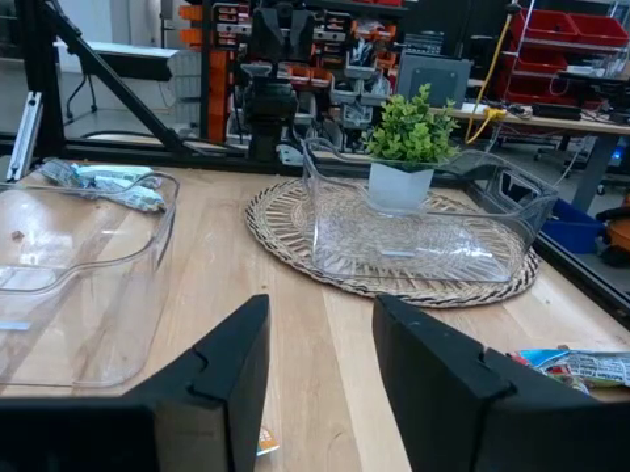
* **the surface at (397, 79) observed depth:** 94.4 in
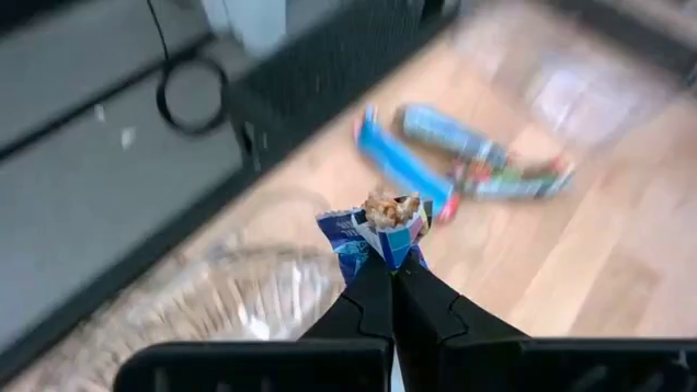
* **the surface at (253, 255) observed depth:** 12.5 in
